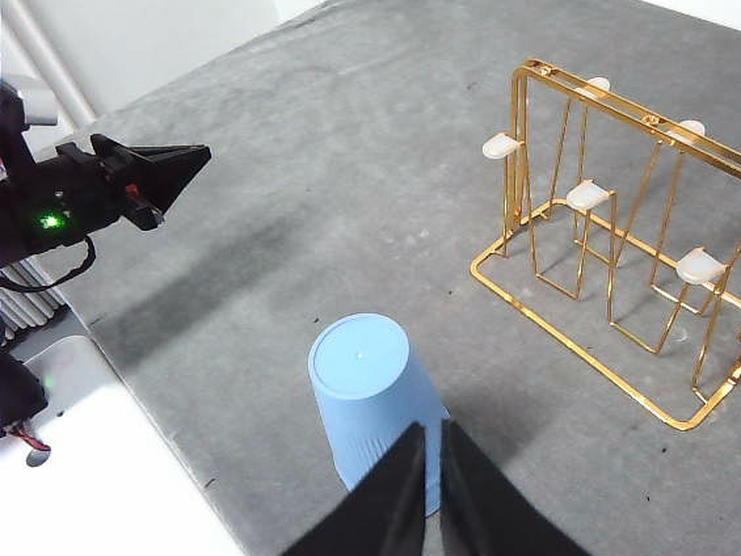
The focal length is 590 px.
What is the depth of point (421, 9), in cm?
85.7
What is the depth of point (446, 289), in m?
0.53
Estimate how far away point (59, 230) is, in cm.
42.4
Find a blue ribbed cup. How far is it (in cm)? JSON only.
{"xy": [371, 383], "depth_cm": 31.5}
